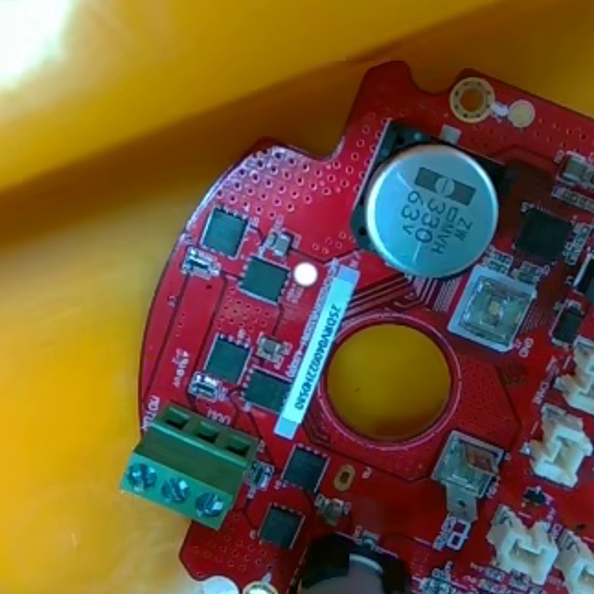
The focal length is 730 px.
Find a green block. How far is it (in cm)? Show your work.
Position in the image: (190, 466)
Endpoints: (140, 443), (240, 486)
Apparent size = √((240 - 140)² + (486 - 443)²) = 109 px
Physical size ≈ 1.5 cm
Distance = focal length · physical size / apparent size = 730 · 1.5 / 109 = 10.0 cm
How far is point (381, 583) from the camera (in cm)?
10.7
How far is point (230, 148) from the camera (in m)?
0.10
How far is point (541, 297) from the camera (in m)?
0.10
